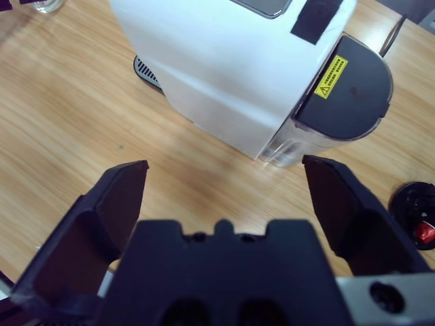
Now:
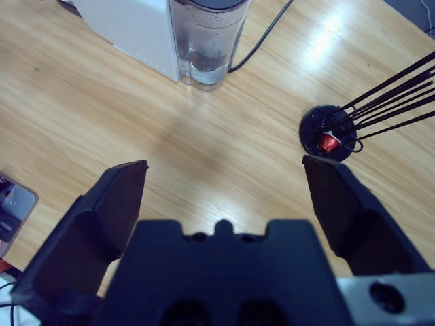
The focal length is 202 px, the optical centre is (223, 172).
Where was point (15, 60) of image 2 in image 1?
[100, 136]
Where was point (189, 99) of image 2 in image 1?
[267, 177]
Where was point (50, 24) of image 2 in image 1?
[133, 100]
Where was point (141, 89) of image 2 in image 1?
[220, 167]
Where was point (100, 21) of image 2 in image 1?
[189, 109]
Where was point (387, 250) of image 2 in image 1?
on the gripper
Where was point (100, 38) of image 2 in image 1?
[181, 116]
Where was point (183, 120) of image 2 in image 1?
[261, 199]
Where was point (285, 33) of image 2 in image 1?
hidden
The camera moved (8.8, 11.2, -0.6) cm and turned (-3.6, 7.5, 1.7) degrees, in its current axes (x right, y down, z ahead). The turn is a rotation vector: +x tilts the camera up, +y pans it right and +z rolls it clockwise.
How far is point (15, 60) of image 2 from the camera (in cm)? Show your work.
Match in image 1: (100, 136)
Lens distortion: too large to triangulate
Estimated depth ≈ 31.9 cm
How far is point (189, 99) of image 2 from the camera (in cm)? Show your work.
Match in image 1: (267, 177)
Lens distortion: small
With the camera's turn undone = (267, 177) rotated by (3.6, -7.5, -1.7) degrees = (240, 163)
Parallax in y = 163 - 99 = 64 px
Pixels from centre = 163 - 172 = -9 px
Depth = (focal length · move down - pixels from centre · move ahead) / parallax = (202 · 11.2 - (-9) · (-0.6)) / 64 = (2262.4 - 5.4) / 64 = 2257 / 64 = 35.3 cm
